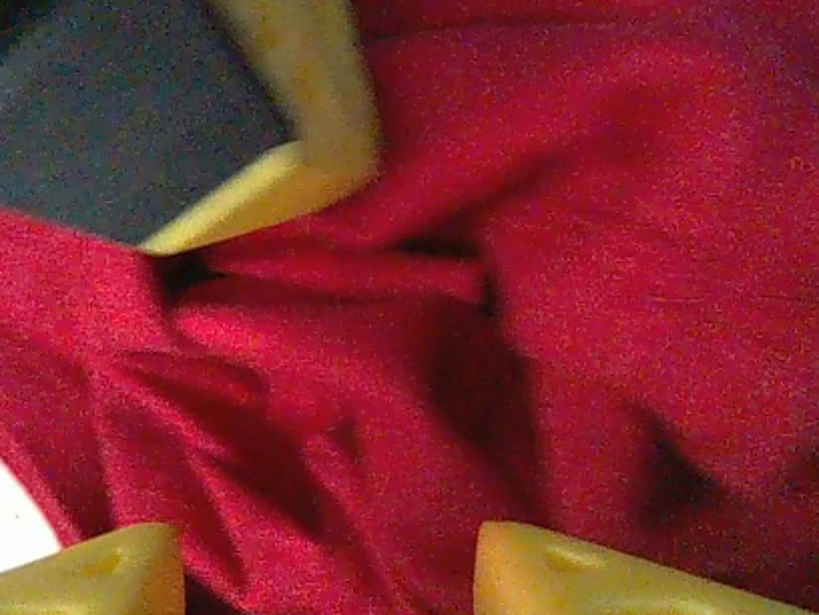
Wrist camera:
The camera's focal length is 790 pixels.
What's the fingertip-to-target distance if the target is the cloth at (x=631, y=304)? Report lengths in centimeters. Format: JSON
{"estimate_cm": 6.2}

